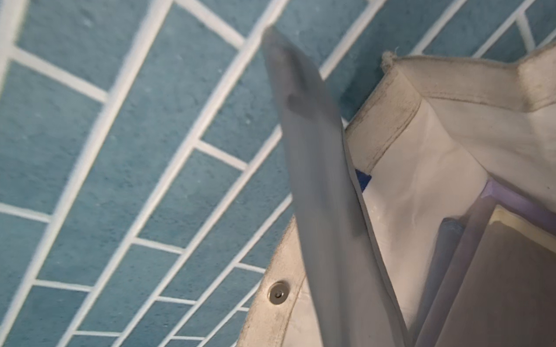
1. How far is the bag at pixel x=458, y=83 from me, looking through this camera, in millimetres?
~131 mm
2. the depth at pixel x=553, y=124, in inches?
~4.5 in
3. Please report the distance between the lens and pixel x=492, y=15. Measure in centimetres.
~17.2 cm
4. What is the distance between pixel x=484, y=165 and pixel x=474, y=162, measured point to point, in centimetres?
~0.9 cm
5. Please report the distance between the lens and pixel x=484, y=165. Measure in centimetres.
~19.9 cm
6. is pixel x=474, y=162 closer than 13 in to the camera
Yes
